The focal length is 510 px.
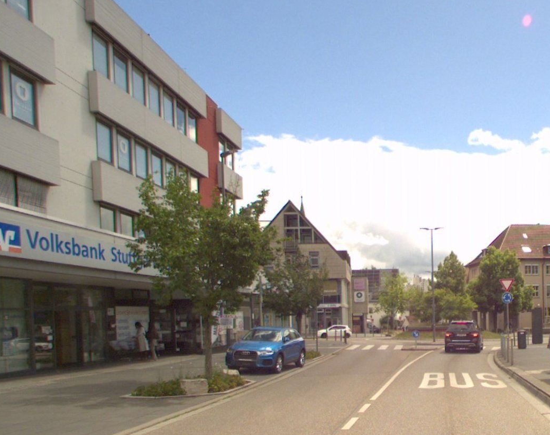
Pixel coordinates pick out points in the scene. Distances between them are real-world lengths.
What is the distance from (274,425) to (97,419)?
3.61 meters

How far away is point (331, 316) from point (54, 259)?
52634 mm

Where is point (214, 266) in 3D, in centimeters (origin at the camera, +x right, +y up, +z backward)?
(-140, -128, -1421)

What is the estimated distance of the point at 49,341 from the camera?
23241 millimetres

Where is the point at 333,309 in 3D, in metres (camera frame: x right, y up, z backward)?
(8.48, -12.73, -73.75)

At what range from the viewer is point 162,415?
10.1 metres

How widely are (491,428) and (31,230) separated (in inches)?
518

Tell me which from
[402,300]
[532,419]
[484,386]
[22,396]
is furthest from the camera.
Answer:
[402,300]

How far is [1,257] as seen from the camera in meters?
15.2

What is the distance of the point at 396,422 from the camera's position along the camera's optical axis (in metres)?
7.51

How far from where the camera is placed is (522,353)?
2108 centimetres

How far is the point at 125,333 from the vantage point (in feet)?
81.1

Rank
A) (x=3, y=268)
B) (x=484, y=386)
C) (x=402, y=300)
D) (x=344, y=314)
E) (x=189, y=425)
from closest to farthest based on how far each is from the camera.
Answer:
(x=189, y=425) → (x=484, y=386) → (x=3, y=268) → (x=344, y=314) → (x=402, y=300)

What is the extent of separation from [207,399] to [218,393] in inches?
40.4

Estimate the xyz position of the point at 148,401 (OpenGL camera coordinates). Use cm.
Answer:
(-268, -402, -1209)

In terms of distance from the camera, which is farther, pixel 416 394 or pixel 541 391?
pixel 416 394

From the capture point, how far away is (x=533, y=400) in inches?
352

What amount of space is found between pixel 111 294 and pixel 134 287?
100 centimetres

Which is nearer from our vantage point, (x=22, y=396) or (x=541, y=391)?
(x=541, y=391)

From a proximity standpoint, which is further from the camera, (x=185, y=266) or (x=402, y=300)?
(x=402, y=300)

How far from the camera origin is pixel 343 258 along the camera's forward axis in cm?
6517

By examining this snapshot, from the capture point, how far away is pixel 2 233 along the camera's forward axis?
1515cm

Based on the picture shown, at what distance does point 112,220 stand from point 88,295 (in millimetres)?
3753
